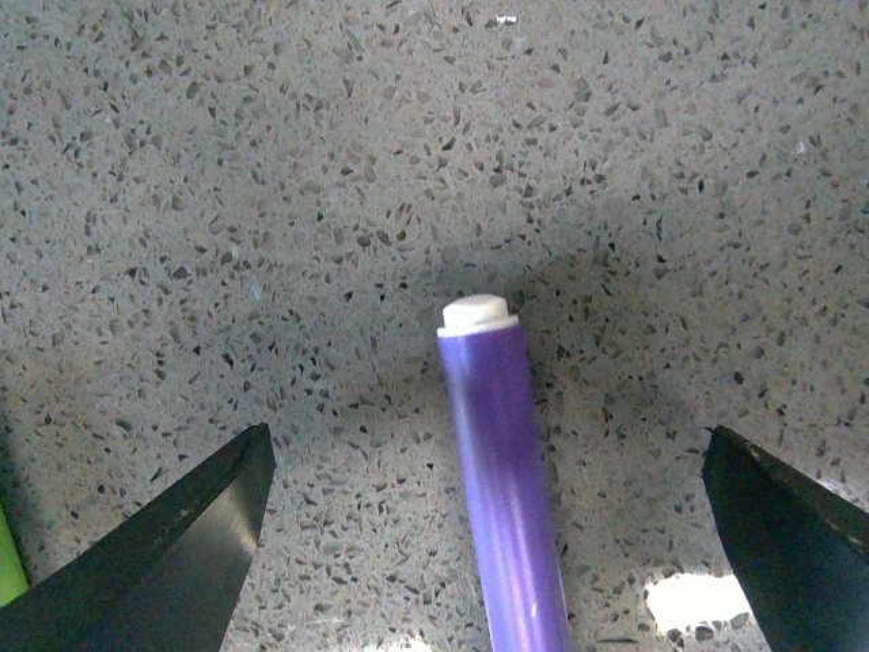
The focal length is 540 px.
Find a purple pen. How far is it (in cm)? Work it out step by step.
Position in the image: (501, 476)
Opposite edges: (464, 483), (545, 469)
Apparent span = sqrt((545 - 464)^2 + (483 - 469)^2) = 82 px
Physical span ≈ 1.5 cm
Depth = focal length * physical span / apparent span = 540 * 1.5 / 82 = 9.9 cm
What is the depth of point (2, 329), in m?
0.116
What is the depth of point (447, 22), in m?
0.106
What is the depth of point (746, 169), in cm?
10.4
